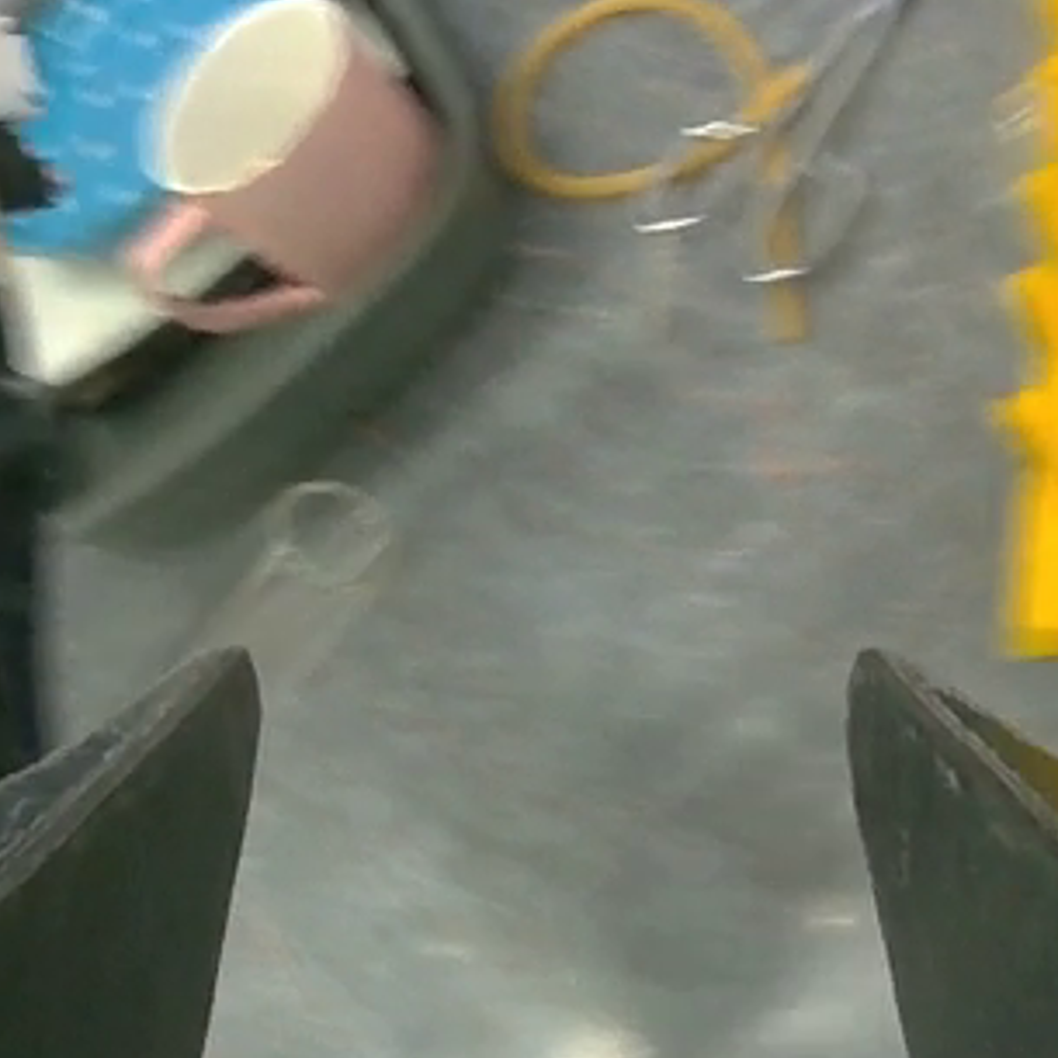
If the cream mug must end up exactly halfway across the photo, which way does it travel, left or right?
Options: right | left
right
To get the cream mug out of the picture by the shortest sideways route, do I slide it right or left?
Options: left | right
left
